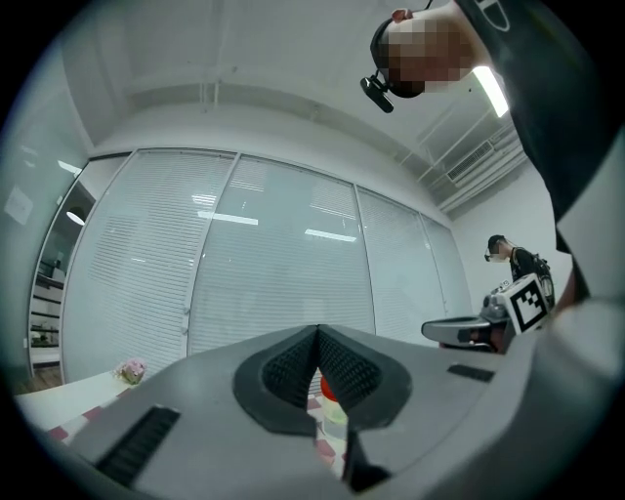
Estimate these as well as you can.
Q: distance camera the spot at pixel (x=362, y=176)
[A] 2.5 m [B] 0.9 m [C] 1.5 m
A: [C] 1.5 m
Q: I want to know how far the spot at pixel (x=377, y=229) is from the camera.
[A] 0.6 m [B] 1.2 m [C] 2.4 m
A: [B] 1.2 m
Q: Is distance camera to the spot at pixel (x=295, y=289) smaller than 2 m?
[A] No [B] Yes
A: [B] Yes
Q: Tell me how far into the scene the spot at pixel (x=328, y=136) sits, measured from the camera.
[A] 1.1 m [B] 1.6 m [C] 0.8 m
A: [B] 1.6 m
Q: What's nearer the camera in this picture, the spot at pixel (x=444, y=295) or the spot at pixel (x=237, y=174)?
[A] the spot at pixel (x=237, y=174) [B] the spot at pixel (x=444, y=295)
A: [A] the spot at pixel (x=237, y=174)
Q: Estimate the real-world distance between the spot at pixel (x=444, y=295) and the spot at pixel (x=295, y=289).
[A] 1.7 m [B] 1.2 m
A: [A] 1.7 m
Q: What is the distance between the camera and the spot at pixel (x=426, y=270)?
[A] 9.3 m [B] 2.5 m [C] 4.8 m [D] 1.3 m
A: [D] 1.3 m
